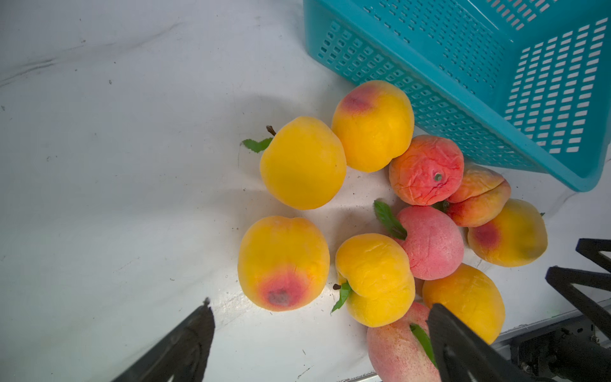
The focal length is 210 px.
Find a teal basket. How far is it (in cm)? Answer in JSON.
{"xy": [499, 72], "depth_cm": 31.1}
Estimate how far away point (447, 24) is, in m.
0.28
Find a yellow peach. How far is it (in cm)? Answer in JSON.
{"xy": [283, 260], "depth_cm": 15.4}
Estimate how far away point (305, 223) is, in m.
0.18
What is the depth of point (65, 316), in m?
0.17
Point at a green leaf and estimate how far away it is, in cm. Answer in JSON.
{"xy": [393, 226], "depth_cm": 23.8}
